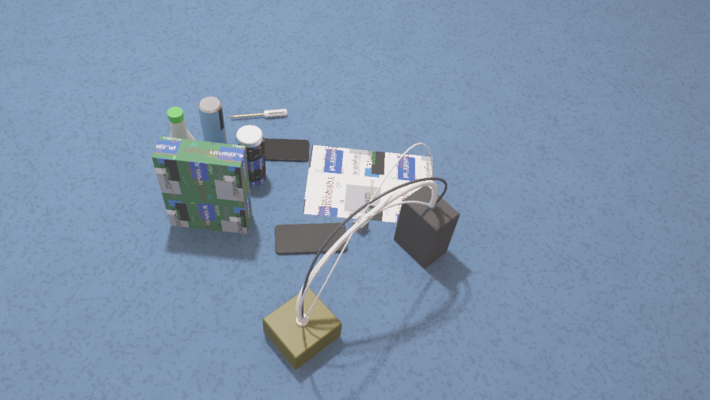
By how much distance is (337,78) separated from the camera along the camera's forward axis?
1638 mm

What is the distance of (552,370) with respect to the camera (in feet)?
3.85

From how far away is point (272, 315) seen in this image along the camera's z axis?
113.4 centimetres

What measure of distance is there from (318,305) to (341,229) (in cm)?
22.1

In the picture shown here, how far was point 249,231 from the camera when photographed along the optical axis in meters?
1.31

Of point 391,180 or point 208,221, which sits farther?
point 391,180

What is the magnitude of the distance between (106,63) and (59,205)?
47.2 cm

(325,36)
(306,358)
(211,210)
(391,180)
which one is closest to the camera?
(306,358)

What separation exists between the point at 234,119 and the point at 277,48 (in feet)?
0.99

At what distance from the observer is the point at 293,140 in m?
1.48

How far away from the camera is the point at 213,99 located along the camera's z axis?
1361mm

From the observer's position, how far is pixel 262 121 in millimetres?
1517

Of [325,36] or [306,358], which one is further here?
[325,36]

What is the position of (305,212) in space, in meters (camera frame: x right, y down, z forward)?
(-0.111, 0.028, 1.356)

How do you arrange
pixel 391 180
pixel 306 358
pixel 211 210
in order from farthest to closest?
1. pixel 391 180
2. pixel 211 210
3. pixel 306 358

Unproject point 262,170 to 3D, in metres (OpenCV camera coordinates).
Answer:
(-0.208, -0.067, 1.359)

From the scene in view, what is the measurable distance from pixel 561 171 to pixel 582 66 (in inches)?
17.19

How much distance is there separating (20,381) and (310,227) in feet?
2.01

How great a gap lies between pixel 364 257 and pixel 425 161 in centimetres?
32.2

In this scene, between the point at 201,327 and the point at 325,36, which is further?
the point at 325,36

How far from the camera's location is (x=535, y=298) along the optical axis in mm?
1268

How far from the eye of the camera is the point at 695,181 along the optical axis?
1511 millimetres

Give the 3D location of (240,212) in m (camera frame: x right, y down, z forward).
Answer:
(-0.236, 0.025, 1.247)
